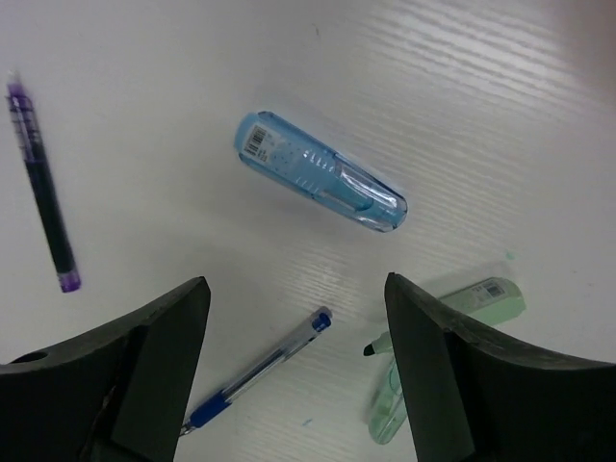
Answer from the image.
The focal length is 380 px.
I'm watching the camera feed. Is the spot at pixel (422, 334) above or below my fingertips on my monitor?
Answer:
below
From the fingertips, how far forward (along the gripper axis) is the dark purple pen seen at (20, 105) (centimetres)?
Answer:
9.7 cm
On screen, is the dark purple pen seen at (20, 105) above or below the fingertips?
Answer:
above
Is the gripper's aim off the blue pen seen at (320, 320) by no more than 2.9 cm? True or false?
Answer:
false
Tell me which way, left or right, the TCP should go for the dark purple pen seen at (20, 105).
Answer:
left
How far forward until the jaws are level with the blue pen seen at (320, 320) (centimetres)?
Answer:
1.5 cm
